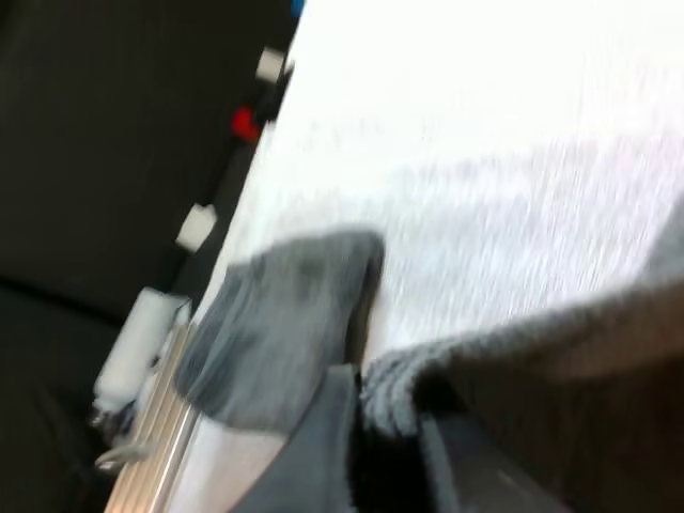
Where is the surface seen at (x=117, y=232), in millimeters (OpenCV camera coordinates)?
(-310, -45, 874)

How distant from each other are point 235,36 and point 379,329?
588 mm

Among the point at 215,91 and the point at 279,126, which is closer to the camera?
the point at 279,126

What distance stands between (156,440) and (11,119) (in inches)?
17.35

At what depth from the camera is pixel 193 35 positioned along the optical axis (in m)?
0.871

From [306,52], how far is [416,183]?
26.8 centimetres

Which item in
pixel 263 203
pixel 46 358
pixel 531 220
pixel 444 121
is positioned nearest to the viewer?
pixel 531 220

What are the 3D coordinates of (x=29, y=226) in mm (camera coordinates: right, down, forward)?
(-399, -51, 819)

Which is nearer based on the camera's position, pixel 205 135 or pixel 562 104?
pixel 562 104

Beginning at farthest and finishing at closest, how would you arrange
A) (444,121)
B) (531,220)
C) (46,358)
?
(46,358), (444,121), (531,220)

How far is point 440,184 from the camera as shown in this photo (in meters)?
0.495

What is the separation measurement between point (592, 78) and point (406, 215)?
16.1 centimetres

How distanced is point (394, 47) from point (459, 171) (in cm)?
17.4

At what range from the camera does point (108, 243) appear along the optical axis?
0.872 m

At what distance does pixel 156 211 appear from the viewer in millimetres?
893

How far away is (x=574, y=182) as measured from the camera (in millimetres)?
411

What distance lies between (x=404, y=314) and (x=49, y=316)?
1.872 feet

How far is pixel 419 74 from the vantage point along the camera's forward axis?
22.00 inches

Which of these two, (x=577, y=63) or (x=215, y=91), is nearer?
(x=577, y=63)

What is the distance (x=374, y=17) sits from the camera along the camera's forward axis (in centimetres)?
63.5

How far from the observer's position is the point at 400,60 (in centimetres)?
58.5

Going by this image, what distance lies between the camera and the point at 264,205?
2.135 feet

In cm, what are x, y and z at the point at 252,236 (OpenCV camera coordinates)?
(-9.6, -3.0, 64.6)
